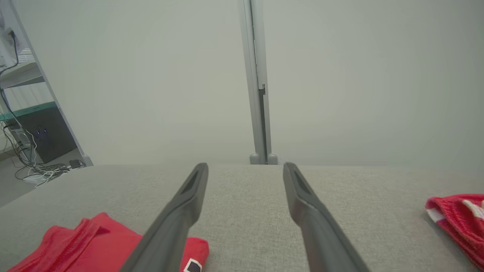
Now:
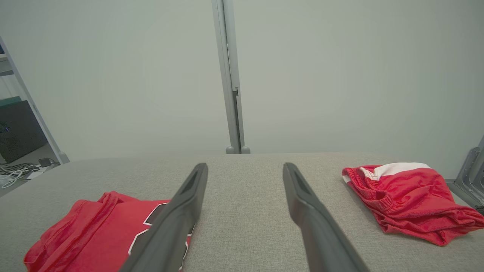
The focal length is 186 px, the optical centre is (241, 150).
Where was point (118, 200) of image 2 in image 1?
[100, 229]
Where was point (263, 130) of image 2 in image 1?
[294, 135]
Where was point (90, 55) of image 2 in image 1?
[109, 55]
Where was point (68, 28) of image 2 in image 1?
[89, 29]
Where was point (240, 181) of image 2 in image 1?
[267, 208]
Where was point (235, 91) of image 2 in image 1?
[262, 90]
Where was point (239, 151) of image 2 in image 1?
[265, 159]
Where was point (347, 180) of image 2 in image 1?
[436, 217]
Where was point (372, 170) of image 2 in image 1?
[480, 205]
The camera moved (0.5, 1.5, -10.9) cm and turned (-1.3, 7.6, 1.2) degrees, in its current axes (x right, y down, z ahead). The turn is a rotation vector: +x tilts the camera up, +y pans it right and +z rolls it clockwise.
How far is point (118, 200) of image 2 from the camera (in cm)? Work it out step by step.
Match in image 1: (100, 229)
Lens distortion: small
Without the rotation = (100, 229) rotated by (1.3, -7.6, -1.2) degrees = (60, 237)
Disparity in x = 60 − 118 = -58 px
Pixels from centre = 60 − 241 = -181 px
Depth = (focal length × move right − pixels from centre × move ahead) / disparity = (186 × 0.5 − (-181) × (-10.9)) / (-58) = (93 − 1972.9) / (-58) = -1879.9 / (-58) = 32.4 cm
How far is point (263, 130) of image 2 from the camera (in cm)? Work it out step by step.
Match in image 1: (294, 135)
Lens distortion: small
Without the rotation = (294, 135) rotated by (1.3, -7.6, -1.2) degrees = (268, 130)
Disparity in x = 268 − 263 = 5 px, too small to triangulate
Depth ≈ 81.3 cm
